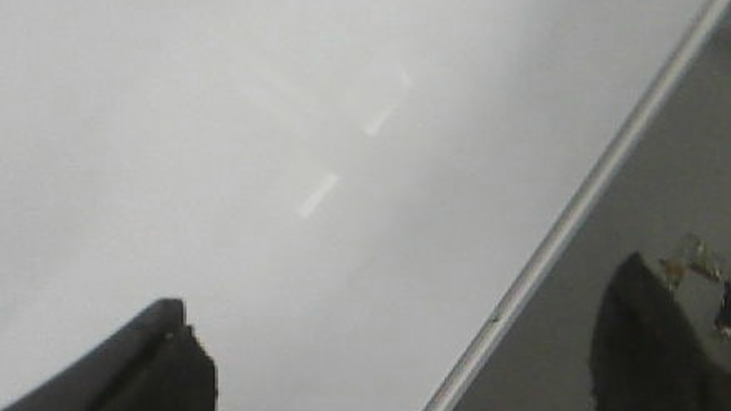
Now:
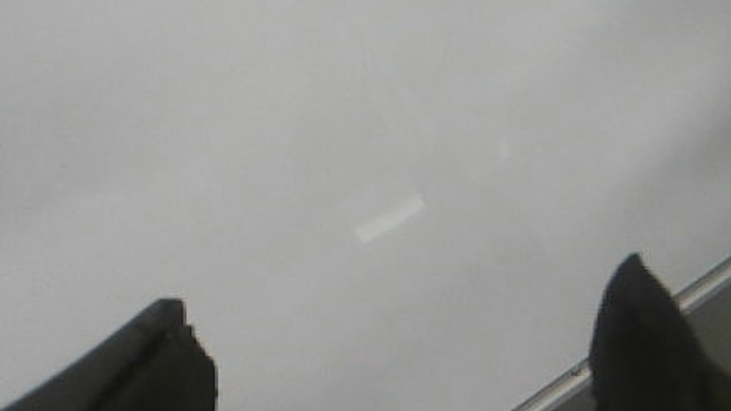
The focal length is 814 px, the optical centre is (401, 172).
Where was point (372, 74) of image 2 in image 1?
[143, 138]
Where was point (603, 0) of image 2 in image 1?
out of view
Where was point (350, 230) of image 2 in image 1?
[194, 292]
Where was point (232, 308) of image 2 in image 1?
out of view
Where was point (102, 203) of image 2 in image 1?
out of view
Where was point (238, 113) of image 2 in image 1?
[11, 236]
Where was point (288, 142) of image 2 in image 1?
[83, 239]
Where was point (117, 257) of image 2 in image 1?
out of view
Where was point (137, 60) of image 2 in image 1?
out of view
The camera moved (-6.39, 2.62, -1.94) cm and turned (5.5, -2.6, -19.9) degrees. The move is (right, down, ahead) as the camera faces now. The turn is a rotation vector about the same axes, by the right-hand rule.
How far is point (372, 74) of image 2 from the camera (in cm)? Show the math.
Same point in image 1: (143, 138)
Lens distortion: small
With the camera's turn undone = (143, 138) rotated by (-5.5, 2.6, 19.9) degrees = (197, 136)
Parallax in x = 197 - 372 = -175 px
Pixels from centre = 197 - 401 = -204 px
Depth = (focal length · move right - pixels from centre · move ahead) / parallax = (814 · (-6.39) - (-204) · (-1.94)) / (-175) = (-5201.46 - 395.76) / (-175) = -5597.22 / (-175) = 32.0 cm
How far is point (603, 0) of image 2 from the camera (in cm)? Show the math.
Same point in image 1: out of view, so can't triangulate
Depth by eye ≈ 35.6 cm
